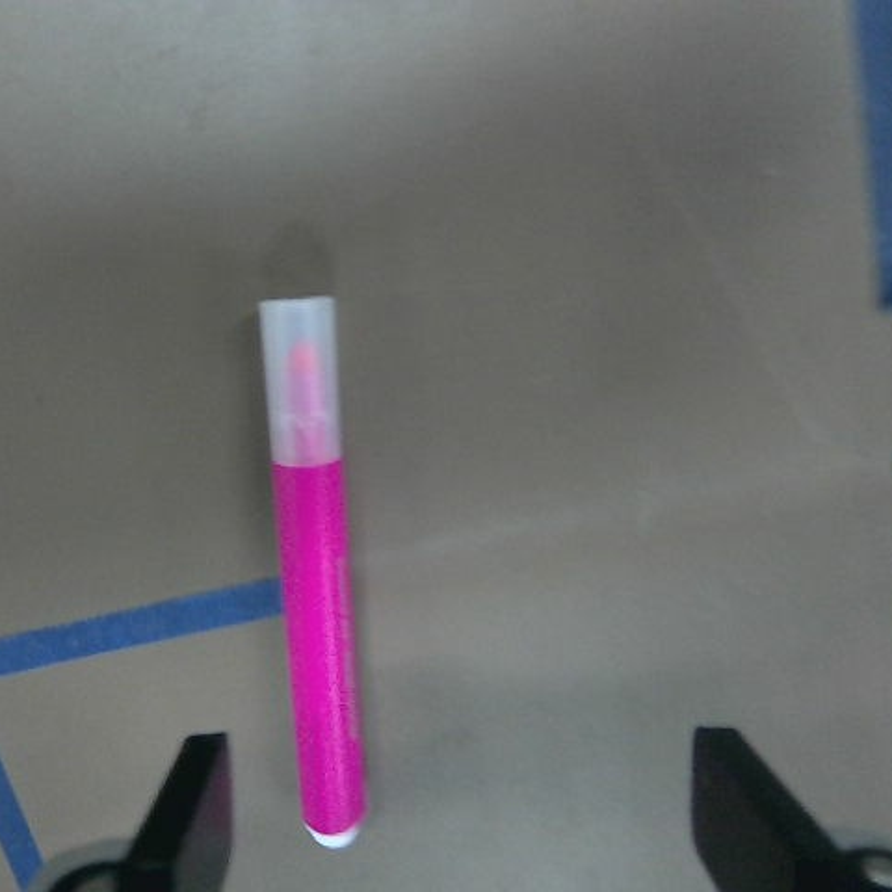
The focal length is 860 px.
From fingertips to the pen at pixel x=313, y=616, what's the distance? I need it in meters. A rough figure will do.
0.07 meters.
